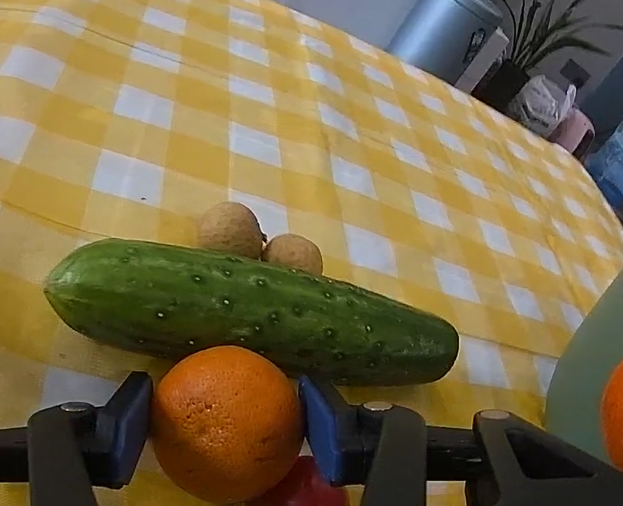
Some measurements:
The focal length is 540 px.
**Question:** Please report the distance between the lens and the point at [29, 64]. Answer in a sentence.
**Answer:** The z-distance from the camera to the point at [29, 64] is 8.9 inches.

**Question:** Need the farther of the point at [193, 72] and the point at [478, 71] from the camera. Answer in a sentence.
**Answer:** For the point at [193, 72] versus the point at [478, 71], the deeper object is the point at [478, 71].

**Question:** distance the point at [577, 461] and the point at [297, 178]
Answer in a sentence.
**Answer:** As the crow flies, the point at [577, 461] to the point at [297, 178] is 8.5 inches.

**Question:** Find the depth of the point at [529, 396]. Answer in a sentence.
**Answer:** The point at [529, 396] is at a depth of 10.3 inches.

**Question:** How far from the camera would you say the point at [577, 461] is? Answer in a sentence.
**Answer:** From where the picture was taken, the point at [577, 461] is about 3.2 inches away.

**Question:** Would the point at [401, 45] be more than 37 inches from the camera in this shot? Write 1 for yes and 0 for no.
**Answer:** 1

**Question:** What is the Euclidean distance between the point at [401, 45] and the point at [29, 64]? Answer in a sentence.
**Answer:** Between the point at [401, 45] and the point at [29, 64], the distance is 57.4 inches.

